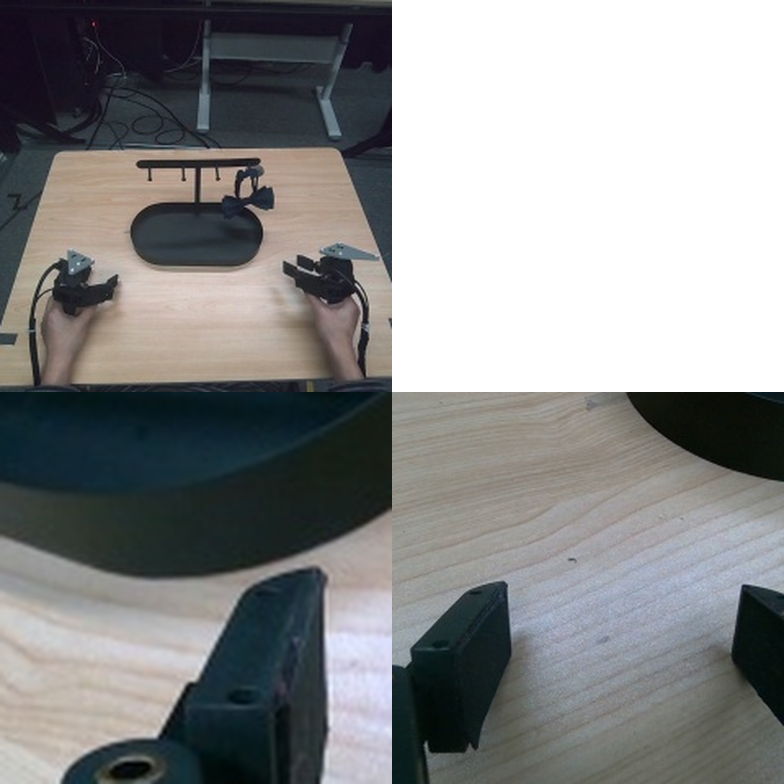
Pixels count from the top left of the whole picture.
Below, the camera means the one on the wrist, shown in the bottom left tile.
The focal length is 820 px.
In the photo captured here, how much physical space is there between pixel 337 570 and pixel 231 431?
6.1 centimetres

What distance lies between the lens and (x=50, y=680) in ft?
0.648

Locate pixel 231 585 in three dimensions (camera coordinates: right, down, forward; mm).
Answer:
(9, 0, 192)

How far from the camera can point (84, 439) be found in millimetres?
249

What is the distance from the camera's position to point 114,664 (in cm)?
19.2

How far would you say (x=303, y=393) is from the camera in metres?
0.223

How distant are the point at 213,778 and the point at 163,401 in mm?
183

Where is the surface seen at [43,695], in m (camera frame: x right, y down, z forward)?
(-0.032, 0.024, 0.195)

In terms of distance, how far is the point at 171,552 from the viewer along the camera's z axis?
19.2 centimetres

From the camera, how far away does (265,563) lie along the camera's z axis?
19.2cm

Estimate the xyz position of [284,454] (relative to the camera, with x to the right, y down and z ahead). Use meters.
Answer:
(0.018, -0.027, 0.167)

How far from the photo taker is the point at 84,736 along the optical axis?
18.3cm

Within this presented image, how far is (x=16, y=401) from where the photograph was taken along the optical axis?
27.5cm

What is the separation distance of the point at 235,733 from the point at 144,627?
0.397 feet

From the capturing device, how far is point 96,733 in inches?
7.17
